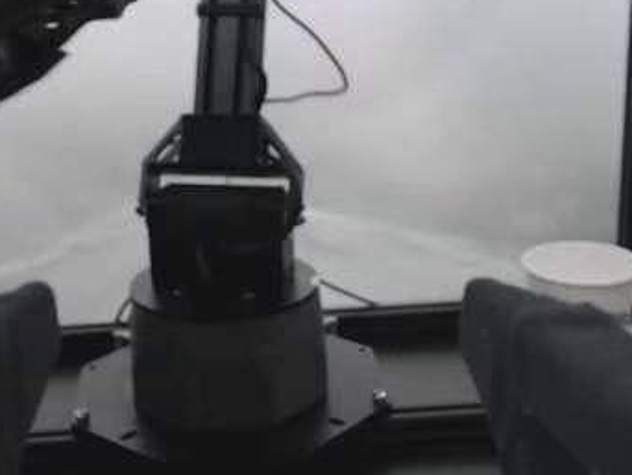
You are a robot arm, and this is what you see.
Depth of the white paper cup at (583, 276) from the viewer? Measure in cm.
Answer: 75.9 cm
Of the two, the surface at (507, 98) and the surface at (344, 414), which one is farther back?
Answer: the surface at (507, 98)
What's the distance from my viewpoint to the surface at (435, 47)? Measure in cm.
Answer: 92.9 cm
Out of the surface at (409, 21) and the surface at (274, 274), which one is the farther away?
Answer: the surface at (409, 21)
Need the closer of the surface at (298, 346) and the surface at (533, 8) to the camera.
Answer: the surface at (298, 346)
